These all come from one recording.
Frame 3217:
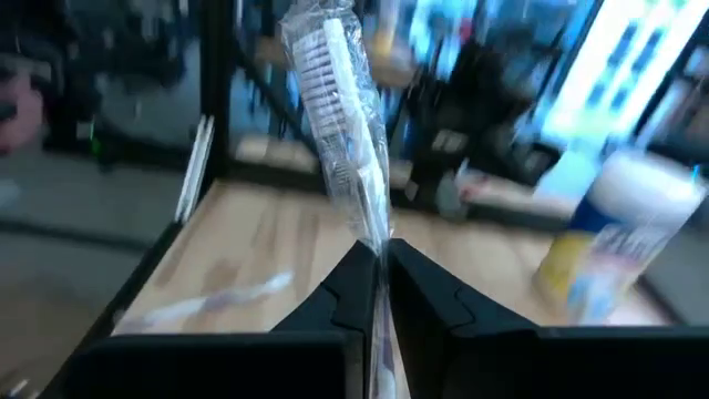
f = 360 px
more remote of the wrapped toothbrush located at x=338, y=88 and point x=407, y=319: The wrapped toothbrush located at x=338, y=88.
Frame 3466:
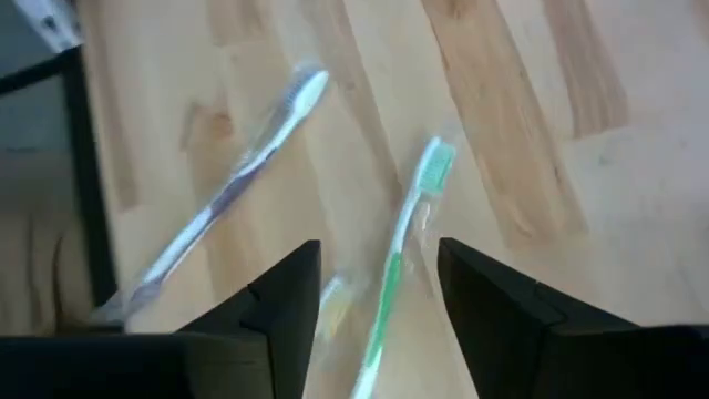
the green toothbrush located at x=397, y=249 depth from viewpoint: 20.2cm.
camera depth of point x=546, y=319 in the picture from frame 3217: 48.6cm.
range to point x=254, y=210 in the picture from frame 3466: 21.8cm.
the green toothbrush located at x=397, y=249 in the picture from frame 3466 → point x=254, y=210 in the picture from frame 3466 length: 8.8cm.
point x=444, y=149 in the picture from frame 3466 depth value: 20.6cm.
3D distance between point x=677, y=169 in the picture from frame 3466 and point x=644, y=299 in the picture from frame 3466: 7.0cm.
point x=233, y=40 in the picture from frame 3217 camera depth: 49.8cm.
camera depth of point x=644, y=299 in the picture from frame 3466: 18.1cm.
